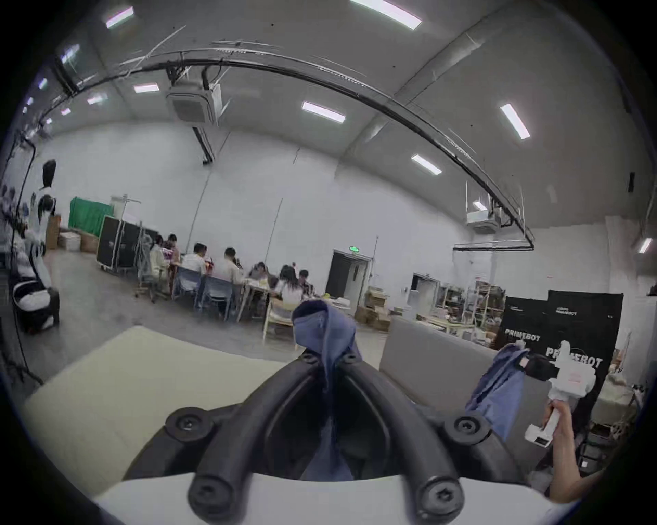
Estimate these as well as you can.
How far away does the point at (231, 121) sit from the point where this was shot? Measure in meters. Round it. 4.9
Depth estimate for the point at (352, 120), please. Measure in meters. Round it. 4.5
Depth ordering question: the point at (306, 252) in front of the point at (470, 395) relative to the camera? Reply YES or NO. NO.
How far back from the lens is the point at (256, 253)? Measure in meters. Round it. 5.7
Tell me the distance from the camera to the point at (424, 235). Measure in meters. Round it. 8.0
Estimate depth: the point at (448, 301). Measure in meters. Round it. 8.1
